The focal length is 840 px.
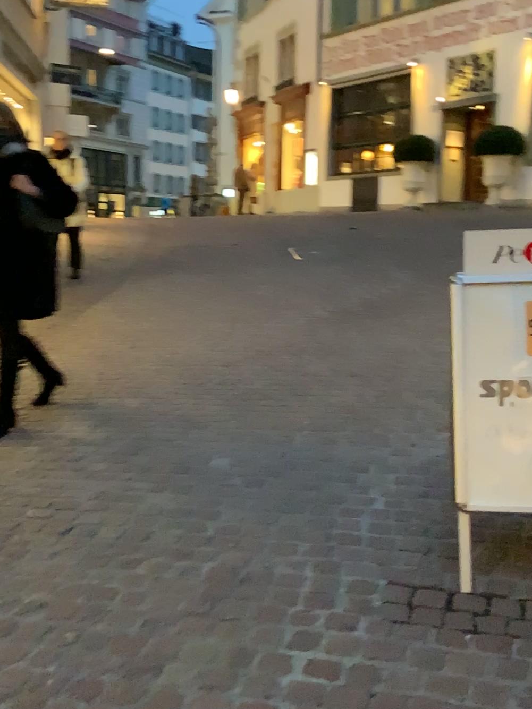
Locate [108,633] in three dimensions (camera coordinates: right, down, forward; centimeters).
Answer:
(-45, 80, 245)

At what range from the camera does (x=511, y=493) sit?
2.58 m

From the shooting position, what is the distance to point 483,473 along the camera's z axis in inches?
103

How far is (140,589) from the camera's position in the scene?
270cm

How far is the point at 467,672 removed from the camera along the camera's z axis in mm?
2173

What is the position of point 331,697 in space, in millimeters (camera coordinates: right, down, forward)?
(164, 847, 2106)

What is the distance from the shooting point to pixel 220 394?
4799mm

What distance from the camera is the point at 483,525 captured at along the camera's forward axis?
2880 millimetres

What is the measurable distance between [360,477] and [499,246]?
1.22 m

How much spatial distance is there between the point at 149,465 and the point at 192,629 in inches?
53.4

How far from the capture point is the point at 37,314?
14.5 feet

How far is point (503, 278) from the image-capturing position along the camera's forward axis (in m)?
2.66

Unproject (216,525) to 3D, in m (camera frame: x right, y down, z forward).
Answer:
(-0.18, 0.63, 3.12)

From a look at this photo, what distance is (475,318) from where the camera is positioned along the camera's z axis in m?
2.66
